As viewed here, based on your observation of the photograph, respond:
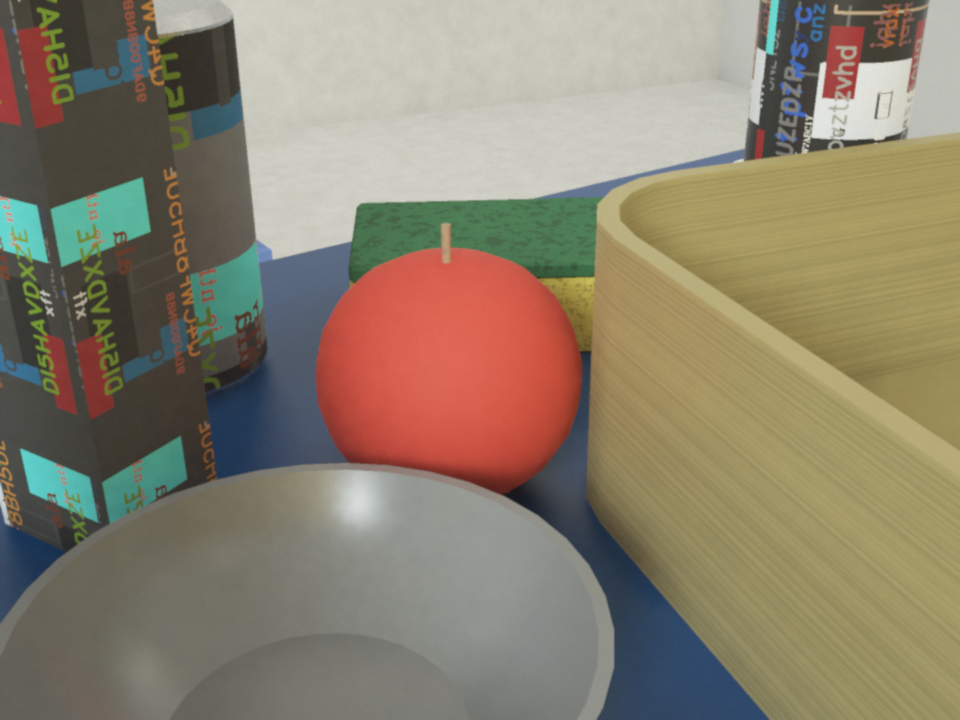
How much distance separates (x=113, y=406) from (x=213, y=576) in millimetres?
48

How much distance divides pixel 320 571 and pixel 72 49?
0.128 metres

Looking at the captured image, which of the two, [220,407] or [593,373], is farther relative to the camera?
[220,407]

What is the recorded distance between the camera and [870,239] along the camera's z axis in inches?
13.66

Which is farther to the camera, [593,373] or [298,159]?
[298,159]

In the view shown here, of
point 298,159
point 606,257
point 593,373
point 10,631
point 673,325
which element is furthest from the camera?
point 298,159

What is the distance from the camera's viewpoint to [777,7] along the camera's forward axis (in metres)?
0.360

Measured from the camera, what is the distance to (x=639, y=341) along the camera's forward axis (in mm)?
266

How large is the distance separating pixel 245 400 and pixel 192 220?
0.064m

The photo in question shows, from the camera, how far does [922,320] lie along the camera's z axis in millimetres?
370

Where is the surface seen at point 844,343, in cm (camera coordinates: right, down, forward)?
(11.7, -0.5, 36.1)

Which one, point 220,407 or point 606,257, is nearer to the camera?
point 606,257

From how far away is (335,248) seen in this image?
491mm

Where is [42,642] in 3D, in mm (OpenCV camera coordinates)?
(-88, 57, 225)

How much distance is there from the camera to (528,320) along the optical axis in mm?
285

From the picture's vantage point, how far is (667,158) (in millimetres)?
3438

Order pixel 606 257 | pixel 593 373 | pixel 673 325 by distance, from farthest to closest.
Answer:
1. pixel 593 373
2. pixel 606 257
3. pixel 673 325

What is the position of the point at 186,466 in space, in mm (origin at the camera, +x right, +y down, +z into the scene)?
(-77, 28, 296)

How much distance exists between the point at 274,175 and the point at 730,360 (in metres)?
3.201

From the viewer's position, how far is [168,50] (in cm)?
31.6

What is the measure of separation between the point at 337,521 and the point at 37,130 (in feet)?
0.360

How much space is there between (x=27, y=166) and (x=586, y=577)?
0.480 feet

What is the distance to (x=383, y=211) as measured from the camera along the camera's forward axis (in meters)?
0.428
